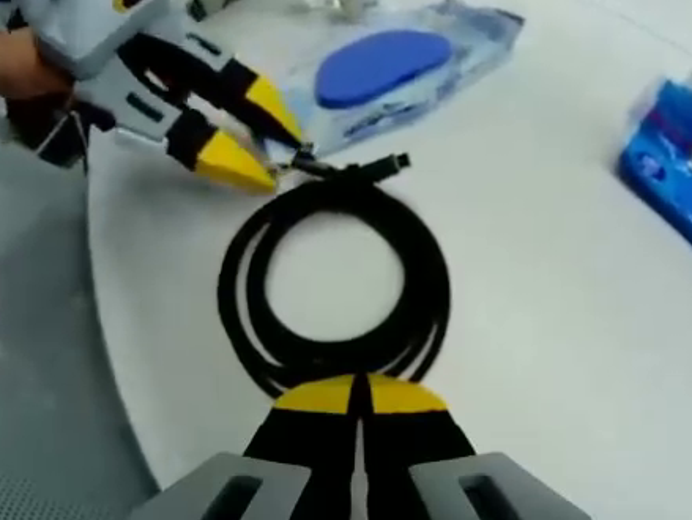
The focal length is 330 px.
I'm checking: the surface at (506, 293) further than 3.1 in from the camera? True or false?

True.

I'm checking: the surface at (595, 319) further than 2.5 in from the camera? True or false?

True.

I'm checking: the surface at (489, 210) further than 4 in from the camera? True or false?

True.

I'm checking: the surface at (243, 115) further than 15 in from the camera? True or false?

False.

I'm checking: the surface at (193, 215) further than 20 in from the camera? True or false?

False.

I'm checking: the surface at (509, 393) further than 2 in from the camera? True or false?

True.

